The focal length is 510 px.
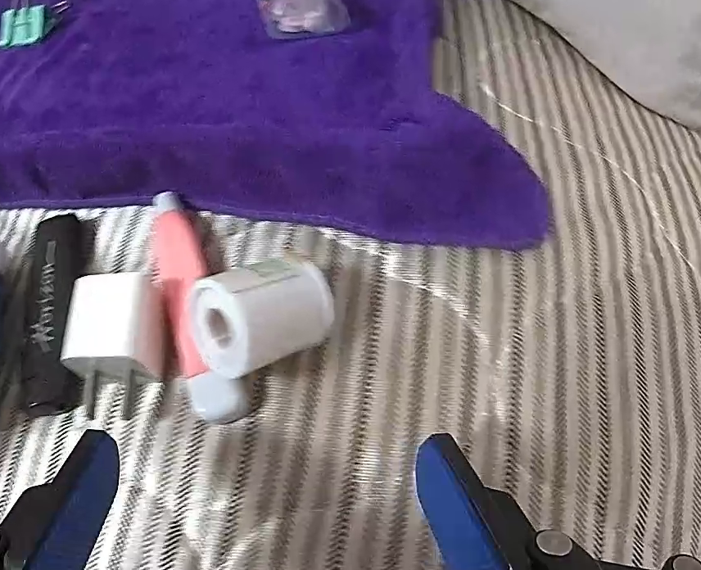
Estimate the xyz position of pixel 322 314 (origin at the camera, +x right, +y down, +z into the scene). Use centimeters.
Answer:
(-0.8, 0.8, 14.2)

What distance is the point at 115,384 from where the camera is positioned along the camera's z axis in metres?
0.151

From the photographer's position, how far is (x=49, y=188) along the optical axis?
17.6cm

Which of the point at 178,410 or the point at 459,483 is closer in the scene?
the point at 459,483

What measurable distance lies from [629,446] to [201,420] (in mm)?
137

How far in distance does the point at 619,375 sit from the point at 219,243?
0.485 feet

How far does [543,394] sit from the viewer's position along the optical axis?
14.9 cm

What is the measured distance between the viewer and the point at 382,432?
144 mm

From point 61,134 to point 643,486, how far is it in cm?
23.4

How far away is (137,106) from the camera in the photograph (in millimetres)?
211

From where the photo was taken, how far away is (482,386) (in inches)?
5.93

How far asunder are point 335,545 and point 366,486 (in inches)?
0.76

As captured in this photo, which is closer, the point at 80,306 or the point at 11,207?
the point at 80,306

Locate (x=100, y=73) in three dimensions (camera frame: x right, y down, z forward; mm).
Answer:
(-128, -116, 227)

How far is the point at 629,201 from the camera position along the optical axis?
18.6 centimetres

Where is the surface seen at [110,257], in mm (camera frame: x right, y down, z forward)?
(-90, -11, 175)

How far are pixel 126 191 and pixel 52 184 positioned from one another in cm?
3.4

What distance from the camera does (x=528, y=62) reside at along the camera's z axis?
229 mm

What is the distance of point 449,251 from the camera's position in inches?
6.79

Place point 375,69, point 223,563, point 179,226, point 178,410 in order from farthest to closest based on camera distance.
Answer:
1. point 375,69
2. point 179,226
3. point 178,410
4. point 223,563

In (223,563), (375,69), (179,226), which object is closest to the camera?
(223,563)

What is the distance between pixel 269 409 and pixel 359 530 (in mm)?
46

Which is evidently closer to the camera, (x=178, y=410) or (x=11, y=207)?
(x=178, y=410)
